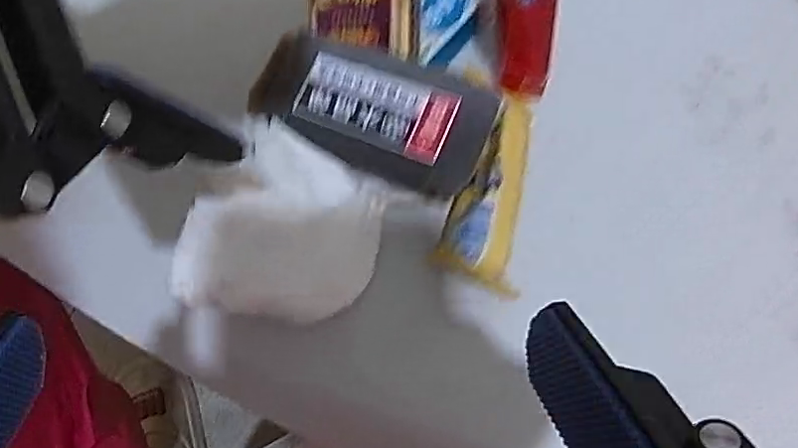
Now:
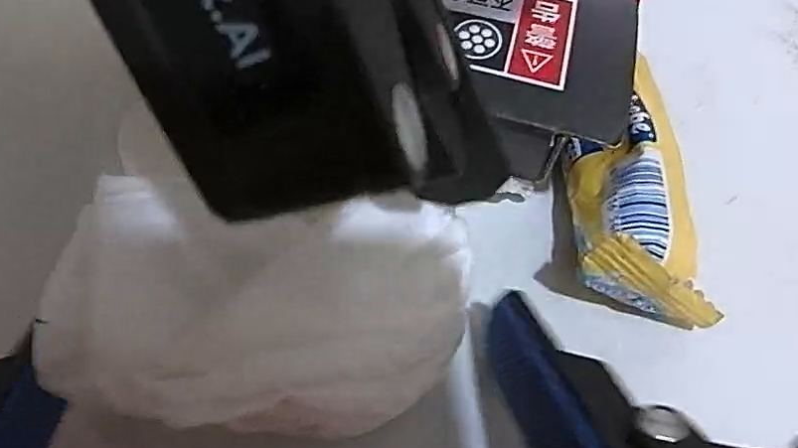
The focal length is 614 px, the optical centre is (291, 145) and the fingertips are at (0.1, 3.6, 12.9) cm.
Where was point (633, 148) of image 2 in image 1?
[484, 192]
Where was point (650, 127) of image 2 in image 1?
[499, 179]
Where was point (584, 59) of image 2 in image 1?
[452, 144]
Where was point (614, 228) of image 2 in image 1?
[455, 237]
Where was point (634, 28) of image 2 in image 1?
[493, 121]
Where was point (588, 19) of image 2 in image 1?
[463, 115]
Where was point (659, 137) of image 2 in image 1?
[503, 186]
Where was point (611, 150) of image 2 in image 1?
[472, 191]
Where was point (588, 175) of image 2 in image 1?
[461, 203]
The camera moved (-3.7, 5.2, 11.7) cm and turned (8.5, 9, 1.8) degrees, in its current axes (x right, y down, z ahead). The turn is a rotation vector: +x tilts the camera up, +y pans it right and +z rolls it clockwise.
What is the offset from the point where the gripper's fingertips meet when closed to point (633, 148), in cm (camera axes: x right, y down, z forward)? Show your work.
Match in image 1: (484, 192)
Lens distortion: too large to triangulate
Depth ≈ 12.4 cm
Right of the camera ≈ 7.8 cm
Down from the camera ≈ 0.1 cm
From the fingertips = (right, down, depth) - fingertips = (7.8, 0.1, 12.4) - (0.1, 3.6, 12.9) = (7.7, -3.5, -0.5) cm
Would closing now pinch that exact spot? no
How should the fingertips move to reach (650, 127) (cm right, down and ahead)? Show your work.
Match in image 1: (499, 179)
Lens distortion: too large to triangulate
Depth ≈ 12.4 cm
Right of the camera ≈ 8.3 cm
Down from the camera ≈ -0.4 cm
From the fingertips = (right, down, depth) - fingertips = (8.3, -0.4, 12.4) - (0.1, 3.6, 12.9) = (8.2, -4.0, -0.5) cm
Would closing now pinch that exact spot? no
